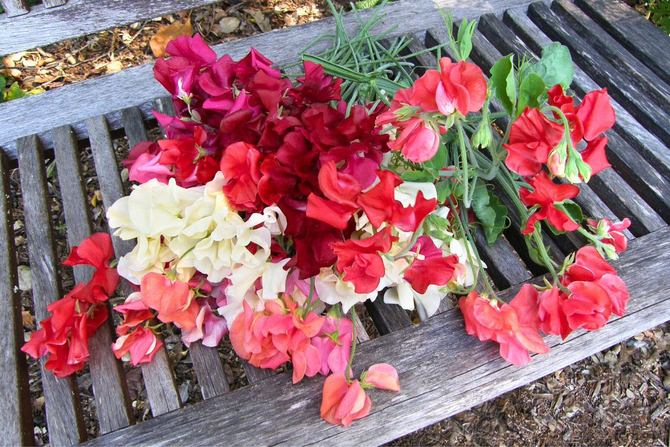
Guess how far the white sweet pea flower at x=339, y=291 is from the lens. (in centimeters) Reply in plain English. The camera is 45.2 centimetres from the white sweet pea flower at x=339, y=291.
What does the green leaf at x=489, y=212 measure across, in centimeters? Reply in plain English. The green leaf at x=489, y=212: about 2.2 centimetres.
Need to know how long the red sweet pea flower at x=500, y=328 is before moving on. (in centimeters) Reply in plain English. It measures roughly 6.1 centimetres.
